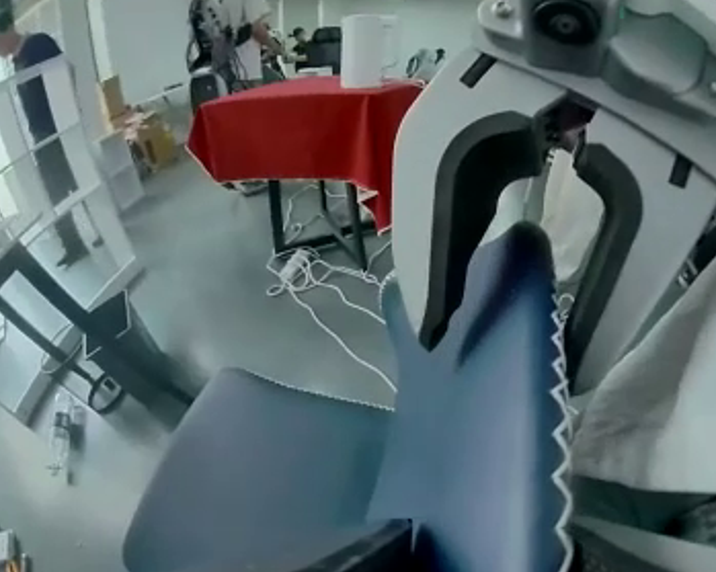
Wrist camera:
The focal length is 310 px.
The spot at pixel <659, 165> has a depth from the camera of 6.6 cm.
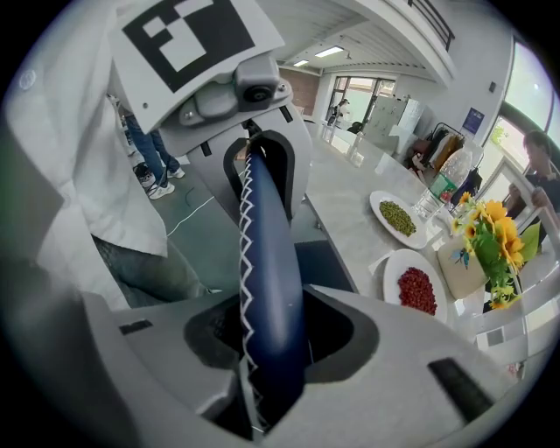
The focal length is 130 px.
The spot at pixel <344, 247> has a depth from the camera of 16.9 cm.
